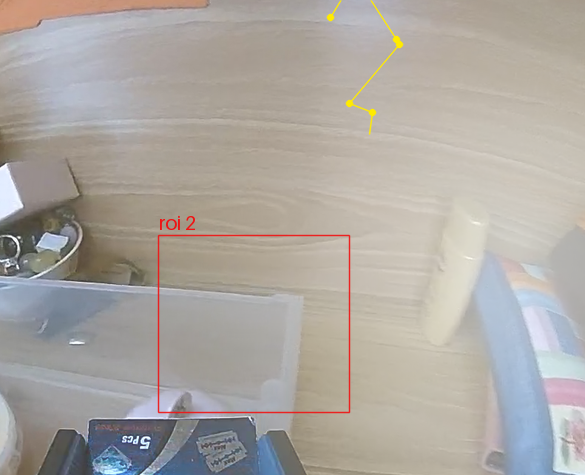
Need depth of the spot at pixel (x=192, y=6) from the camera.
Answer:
About 26.5cm
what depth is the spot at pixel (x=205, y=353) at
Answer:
About 24.2cm
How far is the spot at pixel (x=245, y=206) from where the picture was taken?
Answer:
About 33.2cm
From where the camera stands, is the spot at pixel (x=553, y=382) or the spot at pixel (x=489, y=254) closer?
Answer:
The spot at pixel (x=553, y=382)
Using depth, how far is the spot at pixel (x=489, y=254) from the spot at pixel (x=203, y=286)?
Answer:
About 22.4cm
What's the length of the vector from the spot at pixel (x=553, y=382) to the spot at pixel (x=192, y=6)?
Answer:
About 29.9cm
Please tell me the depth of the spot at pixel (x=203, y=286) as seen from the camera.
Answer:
About 36.2cm
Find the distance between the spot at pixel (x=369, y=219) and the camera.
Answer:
About 33.1cm
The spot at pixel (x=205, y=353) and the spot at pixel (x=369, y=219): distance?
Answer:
About 15.7cm
